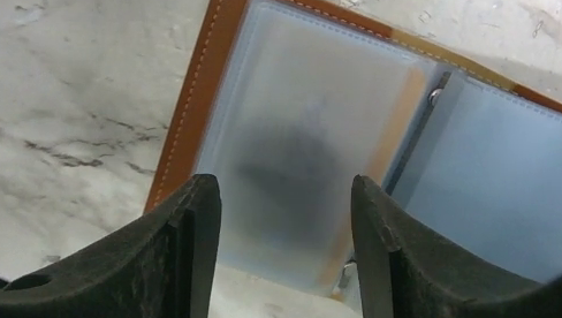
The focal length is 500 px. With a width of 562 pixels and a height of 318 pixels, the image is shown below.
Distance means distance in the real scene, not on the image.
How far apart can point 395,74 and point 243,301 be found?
4.40 inches

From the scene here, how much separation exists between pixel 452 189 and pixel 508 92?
0.035 metres

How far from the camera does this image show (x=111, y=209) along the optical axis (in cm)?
19.9

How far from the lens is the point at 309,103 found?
160mm

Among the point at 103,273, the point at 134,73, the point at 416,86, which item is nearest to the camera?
the point at 103,273

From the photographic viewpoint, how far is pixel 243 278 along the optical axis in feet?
0.665

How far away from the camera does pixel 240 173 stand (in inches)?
6.81

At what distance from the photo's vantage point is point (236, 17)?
6.30 inches

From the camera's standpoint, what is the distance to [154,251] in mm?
91

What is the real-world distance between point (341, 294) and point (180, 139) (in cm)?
8.7

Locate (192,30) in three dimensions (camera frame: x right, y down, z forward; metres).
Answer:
(-0.030, -0.043, 0.167)

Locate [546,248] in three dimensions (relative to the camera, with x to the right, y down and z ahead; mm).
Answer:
(81, 27, 150)

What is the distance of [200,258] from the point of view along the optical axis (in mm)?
125

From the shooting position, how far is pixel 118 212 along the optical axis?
7.84 inches

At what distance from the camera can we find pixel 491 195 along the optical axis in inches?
6.02

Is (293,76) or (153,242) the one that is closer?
(153,242)

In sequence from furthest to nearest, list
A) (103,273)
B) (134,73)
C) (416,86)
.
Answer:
(134,73) → (416,86) → (103,273)

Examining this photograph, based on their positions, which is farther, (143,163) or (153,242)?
(143,163)

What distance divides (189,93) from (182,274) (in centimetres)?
8.3

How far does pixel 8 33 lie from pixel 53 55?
17mm

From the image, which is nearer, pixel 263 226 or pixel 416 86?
pixel 416 86

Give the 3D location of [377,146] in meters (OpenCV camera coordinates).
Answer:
(0.031, -0.004, 0.162)

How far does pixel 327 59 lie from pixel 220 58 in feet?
0.121
